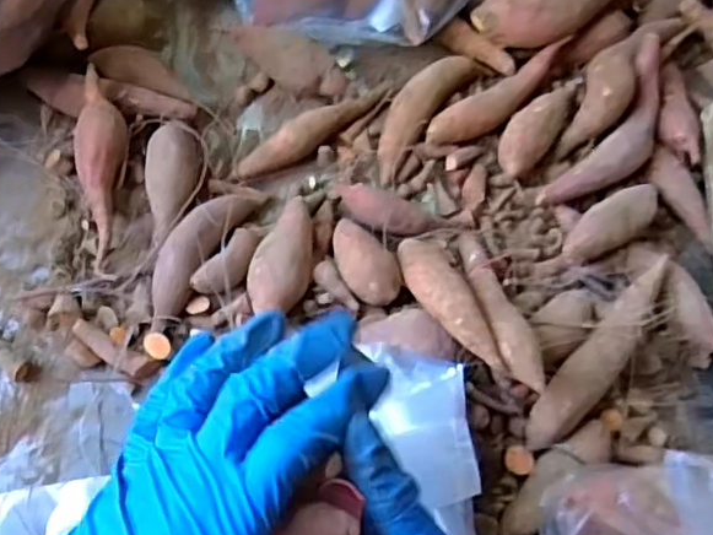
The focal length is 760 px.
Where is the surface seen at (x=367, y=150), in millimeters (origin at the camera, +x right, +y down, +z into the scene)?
(8, -87, 567)

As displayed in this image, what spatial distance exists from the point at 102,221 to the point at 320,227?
0.15 meters

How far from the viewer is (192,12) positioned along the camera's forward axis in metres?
0.61

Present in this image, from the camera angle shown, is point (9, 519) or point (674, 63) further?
point (674, 63)

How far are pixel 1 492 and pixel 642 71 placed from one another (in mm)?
533

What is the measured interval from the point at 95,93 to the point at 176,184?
8.7 centimetres

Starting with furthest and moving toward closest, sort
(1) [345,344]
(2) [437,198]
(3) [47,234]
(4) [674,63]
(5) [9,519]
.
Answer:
(4) [674,63]
(2) [437,198]
(3) [47,234]
(5) [9,519]
(1) [345,344]

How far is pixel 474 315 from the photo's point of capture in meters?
0.46

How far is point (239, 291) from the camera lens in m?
0.49

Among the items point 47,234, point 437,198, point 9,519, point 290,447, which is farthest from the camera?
point 437,198

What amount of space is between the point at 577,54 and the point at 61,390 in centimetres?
46.9

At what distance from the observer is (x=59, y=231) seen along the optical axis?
19.65 inches

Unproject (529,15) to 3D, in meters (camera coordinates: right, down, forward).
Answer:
(0.129, -0.190, 0.585)

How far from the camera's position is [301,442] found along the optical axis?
26.8cm

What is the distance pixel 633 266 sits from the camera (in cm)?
53.7

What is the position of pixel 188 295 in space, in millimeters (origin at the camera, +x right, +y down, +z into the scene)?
(-108, 18, 483)

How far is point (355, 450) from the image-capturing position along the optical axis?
0.917 ft

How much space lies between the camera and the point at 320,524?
0.909ft

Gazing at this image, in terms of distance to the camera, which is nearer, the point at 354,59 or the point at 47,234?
the point at 47,234

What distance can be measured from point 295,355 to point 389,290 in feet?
0.69

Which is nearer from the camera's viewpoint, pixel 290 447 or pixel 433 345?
pixel 290 447

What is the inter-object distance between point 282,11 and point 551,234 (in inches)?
10.27

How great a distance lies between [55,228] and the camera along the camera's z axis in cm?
50.1
